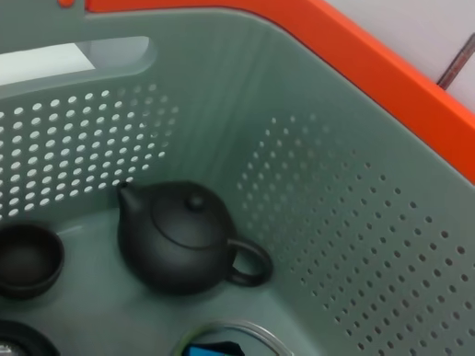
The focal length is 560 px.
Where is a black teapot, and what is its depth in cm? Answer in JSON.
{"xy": [177, 235], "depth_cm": 35.0}
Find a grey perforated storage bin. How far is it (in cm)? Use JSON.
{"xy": [257, 97], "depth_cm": 35.1}
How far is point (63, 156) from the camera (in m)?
0.340
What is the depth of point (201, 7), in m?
0.315
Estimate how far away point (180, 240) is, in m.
0.349
